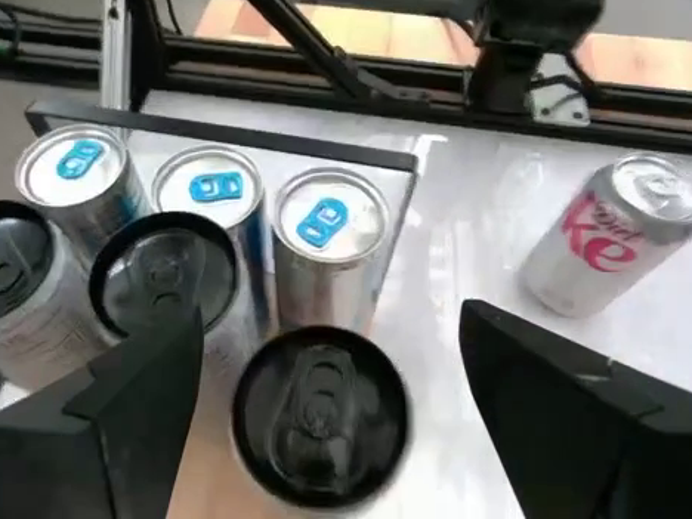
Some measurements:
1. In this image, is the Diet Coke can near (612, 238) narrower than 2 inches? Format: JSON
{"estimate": false}
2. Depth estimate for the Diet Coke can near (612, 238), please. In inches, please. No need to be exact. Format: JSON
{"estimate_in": 12}
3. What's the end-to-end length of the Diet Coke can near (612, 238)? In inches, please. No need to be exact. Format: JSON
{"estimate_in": 5}
